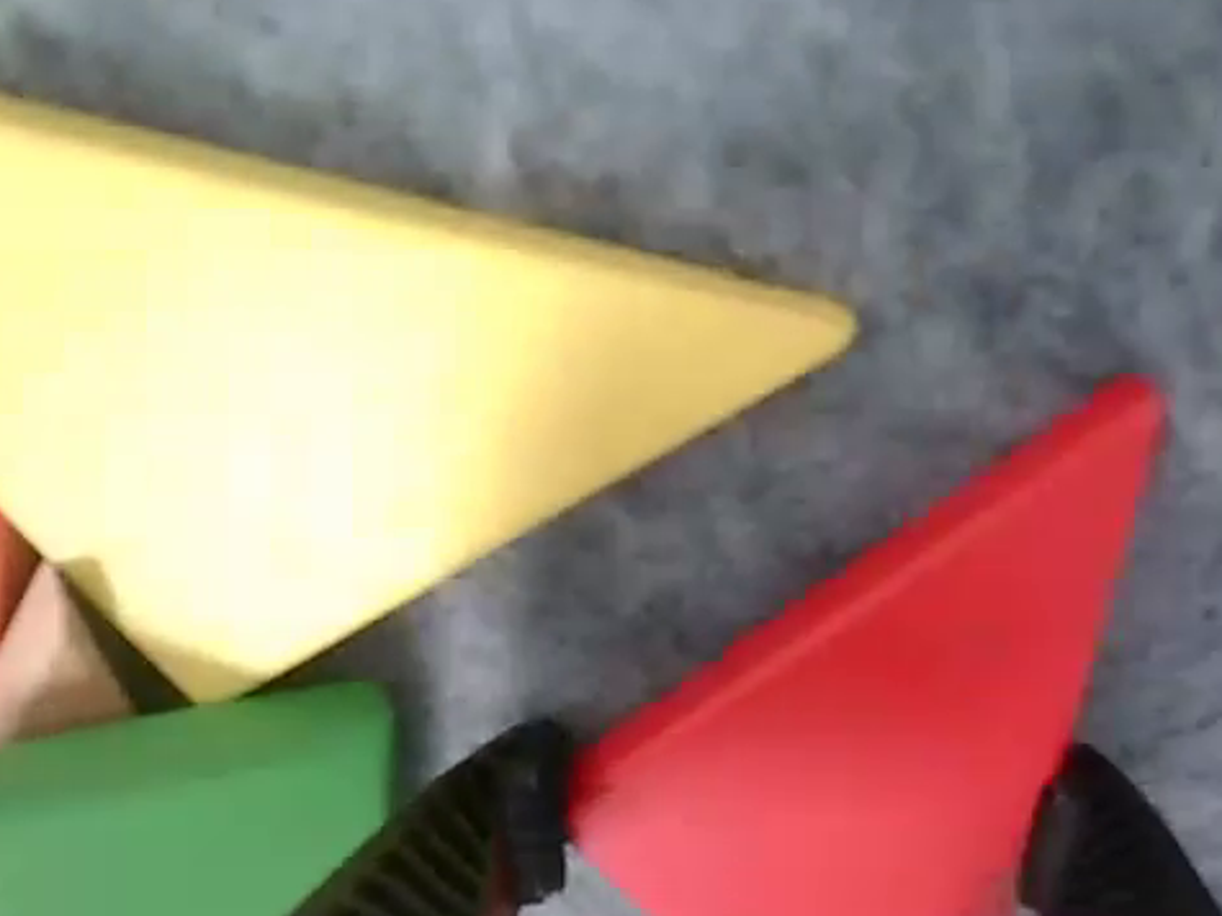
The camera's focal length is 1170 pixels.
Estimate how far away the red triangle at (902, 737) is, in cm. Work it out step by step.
Physical size ≈ 3.5 cm
Endpoints: (693, 677), (1051, 781)
Size in pixels = √((1051 - 693)² + (781 - 677)²) = 373 px
Distance = focal length · physical size / size in pixels = 1170 · 3.5 / 373 = 11.0 cm
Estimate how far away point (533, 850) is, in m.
0.11
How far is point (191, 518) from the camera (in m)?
0.10
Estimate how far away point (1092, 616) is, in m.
0.10
